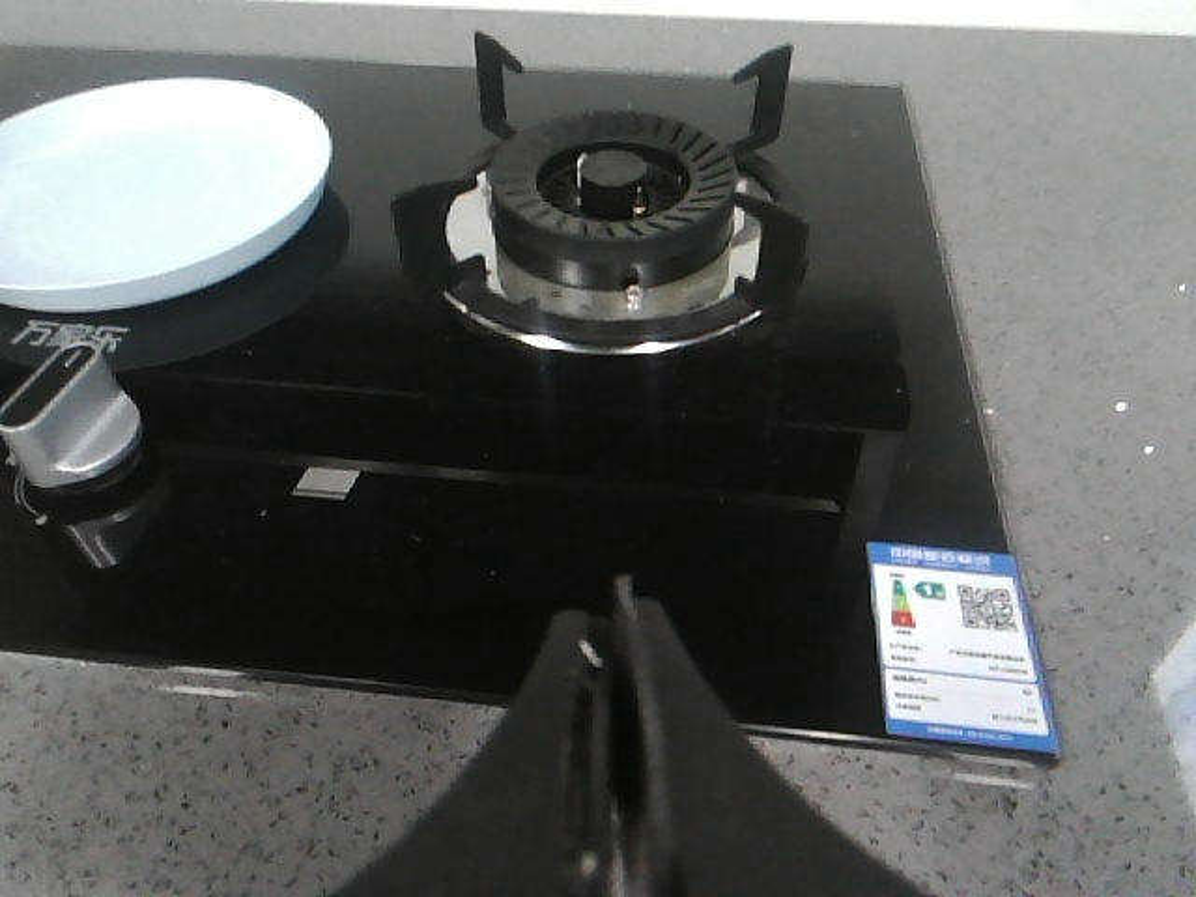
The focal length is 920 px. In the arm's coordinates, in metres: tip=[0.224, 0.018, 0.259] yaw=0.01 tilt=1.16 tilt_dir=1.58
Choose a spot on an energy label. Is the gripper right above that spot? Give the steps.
Energy label: pixel (957, 645)
Where the gripper would land: below the image
Error right in the image ≈ 0.099 m
Error up in the image ≈ 0.088 m
Image right, in the arm's axes = (cos(yaw), sin(yaw)) = (cos(0.01), sin(0.01)) = (1.000, 0.010)
Image up, in the arm's axes = (-sin(yaw), cos(yaw)) = (-0.010, 1.000)
Move = error right × image right + error up × image up = 0.099 × (1.000, 0.010) + 0.088 × (-0.010, 1.000) = (0.098, 0.089) m
Target = tip + move = (0.224, 0.018) + (0.098, 0.089) = (0.322, 0.107) m
Length of the move = √(0.098² + 0.089²) = 0.132 m
Lined up (within 0.02 m)? 0.132 ≥ 0.02, so no
